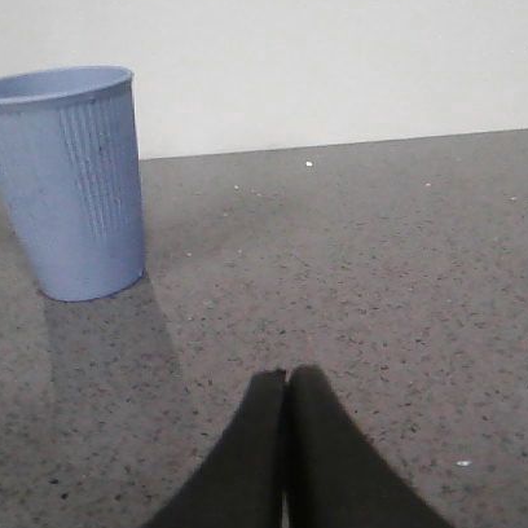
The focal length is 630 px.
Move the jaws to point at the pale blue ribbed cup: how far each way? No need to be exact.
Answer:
Left 10 cm and up 2 cm.
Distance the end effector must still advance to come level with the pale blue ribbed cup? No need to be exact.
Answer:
Roughly 19 cm.
